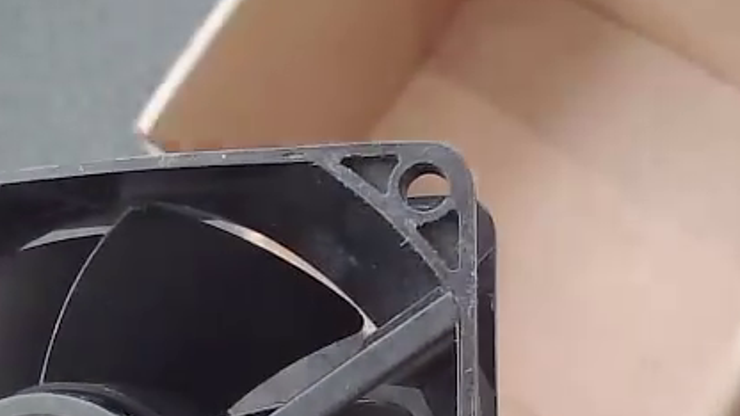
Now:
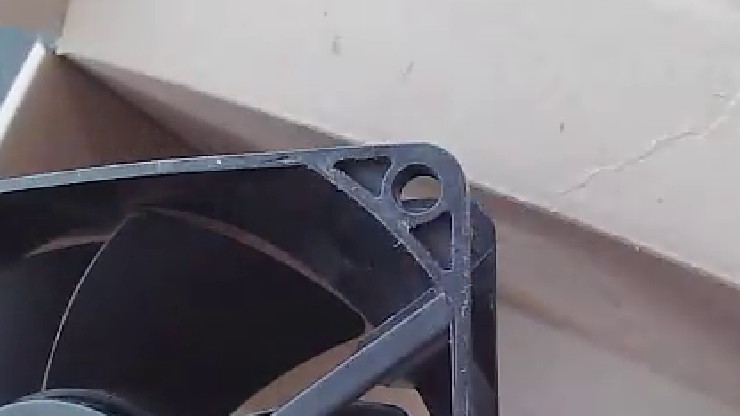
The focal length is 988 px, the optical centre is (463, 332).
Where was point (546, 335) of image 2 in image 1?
[695, 76]
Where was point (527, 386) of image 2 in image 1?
[677, 107]
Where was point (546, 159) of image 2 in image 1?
out of view
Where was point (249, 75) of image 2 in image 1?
out of view
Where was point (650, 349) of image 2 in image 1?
out of view
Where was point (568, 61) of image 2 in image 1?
out of view
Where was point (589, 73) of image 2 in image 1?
out of view
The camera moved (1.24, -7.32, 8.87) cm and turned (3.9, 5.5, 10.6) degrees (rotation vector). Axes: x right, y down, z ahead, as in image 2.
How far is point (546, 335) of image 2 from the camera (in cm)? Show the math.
In image 1: (695, 76)
Lens distortion: too large to triangulate
Depth: about 22.7 cm
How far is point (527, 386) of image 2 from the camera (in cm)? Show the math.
In image 1: (677, 107)
Lens distortion: too large to triangulate
Depth: about 22.6 cm
